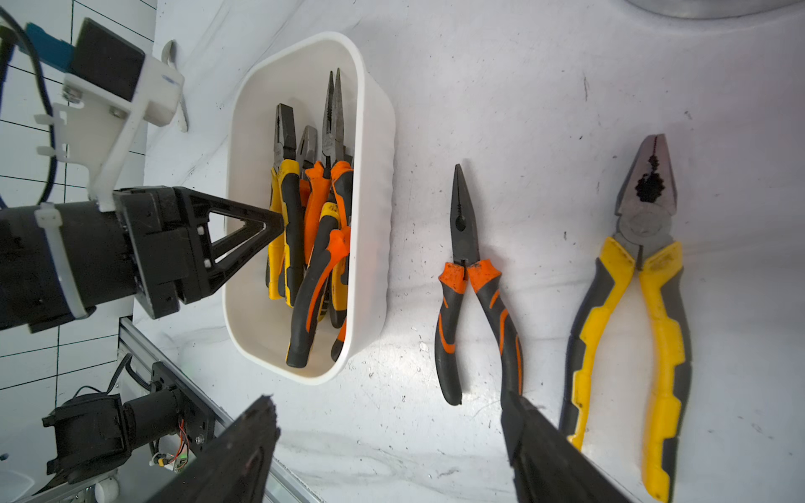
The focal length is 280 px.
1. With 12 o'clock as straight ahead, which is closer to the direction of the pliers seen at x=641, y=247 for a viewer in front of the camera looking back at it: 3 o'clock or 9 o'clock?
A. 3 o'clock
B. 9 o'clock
B. 9 o'clock
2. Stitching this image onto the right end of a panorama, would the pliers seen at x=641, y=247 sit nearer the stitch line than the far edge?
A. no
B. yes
A. no
